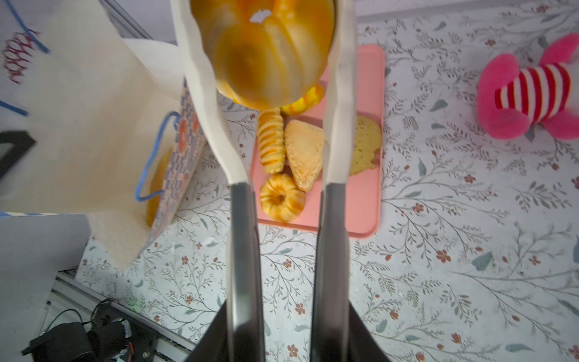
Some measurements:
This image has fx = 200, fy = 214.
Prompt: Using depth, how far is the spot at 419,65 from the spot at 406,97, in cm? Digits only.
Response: 7.0

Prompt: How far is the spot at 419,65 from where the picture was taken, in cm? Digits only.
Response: 40.4

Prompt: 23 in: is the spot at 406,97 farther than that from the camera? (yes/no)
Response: No

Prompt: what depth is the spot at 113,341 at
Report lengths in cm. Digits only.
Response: 42.0

